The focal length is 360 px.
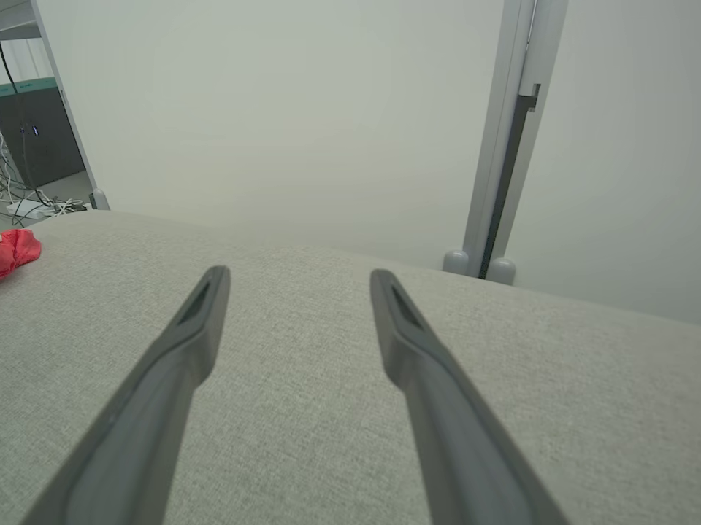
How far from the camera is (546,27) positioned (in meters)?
0.442

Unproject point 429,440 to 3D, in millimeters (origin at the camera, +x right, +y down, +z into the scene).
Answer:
(15, 34, 70)

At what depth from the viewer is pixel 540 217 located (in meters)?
0.548

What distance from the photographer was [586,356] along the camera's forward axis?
10.07 inches

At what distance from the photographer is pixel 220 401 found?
0.671ft

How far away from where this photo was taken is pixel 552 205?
0.535m

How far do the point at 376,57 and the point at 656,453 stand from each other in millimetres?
527

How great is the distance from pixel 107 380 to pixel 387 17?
54.2 centimetres

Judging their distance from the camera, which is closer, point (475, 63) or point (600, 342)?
point (600, 342)

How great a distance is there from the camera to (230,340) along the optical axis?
0.249 m

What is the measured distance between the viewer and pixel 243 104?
2.079ft

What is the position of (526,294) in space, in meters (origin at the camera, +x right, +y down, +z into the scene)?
(0.153, 0.028, 0.333)

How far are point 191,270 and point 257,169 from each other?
1.339 ft

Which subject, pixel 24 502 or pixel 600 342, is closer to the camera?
pixel 24 502

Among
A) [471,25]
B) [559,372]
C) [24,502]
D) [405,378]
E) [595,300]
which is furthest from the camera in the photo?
[595,300]

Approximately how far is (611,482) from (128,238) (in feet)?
1.567

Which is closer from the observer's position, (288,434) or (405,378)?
(405,378)

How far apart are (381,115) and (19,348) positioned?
20.77 inches

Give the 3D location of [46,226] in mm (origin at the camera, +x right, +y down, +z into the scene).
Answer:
(-441, -53, 460)

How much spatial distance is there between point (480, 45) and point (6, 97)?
2.081 meters

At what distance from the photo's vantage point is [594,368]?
24.6cm

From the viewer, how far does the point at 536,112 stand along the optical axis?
0.488 m

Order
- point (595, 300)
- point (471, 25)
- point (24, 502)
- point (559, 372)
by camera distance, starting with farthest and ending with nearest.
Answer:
1. point (595, 300)
2. point (471, 25)
3. point (559, 372)
4. point (24, 502)
